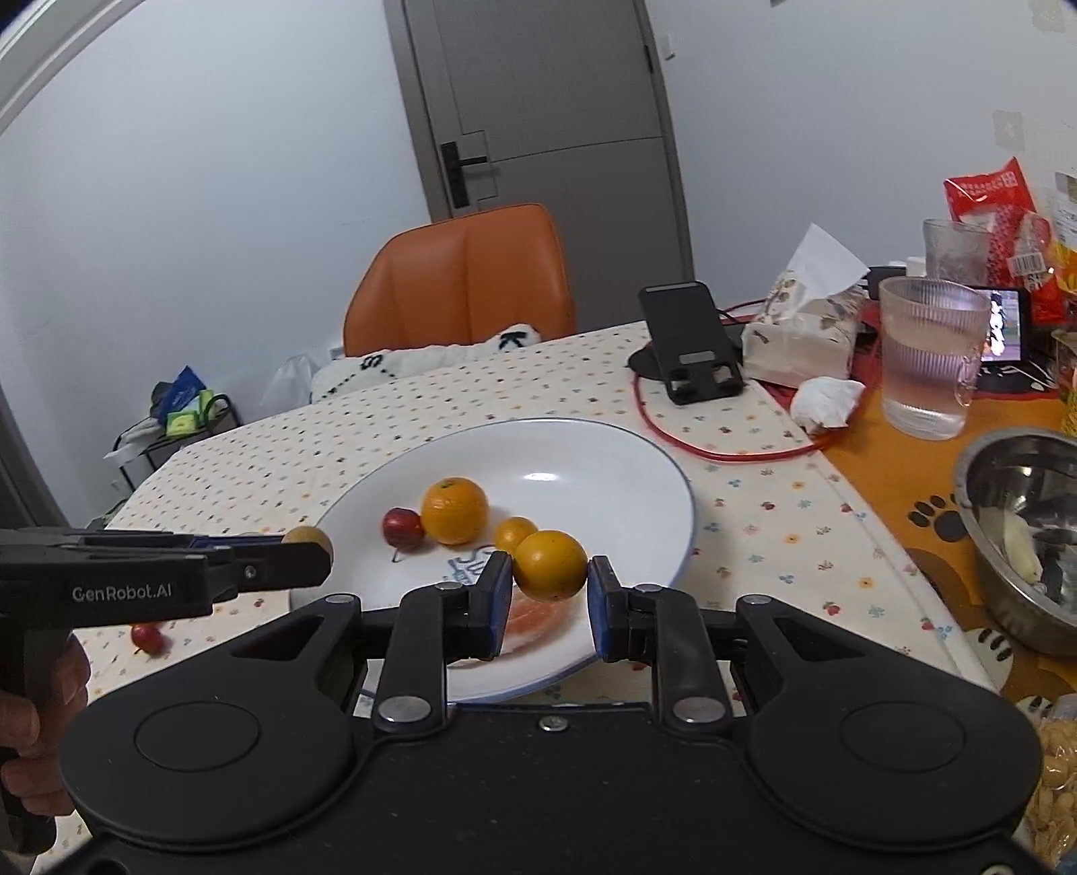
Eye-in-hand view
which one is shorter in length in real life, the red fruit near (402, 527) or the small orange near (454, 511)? red fruit
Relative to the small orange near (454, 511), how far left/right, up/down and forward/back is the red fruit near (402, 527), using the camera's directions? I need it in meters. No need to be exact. left: 0.03, down: 0.01, forward: 0.01
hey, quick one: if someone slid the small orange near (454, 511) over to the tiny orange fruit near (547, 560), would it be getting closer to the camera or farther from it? closer
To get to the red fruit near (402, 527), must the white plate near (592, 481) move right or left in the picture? left
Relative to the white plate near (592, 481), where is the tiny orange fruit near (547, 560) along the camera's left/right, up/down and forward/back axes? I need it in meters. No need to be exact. left: 0.02, down: 0.01, back: 0.16
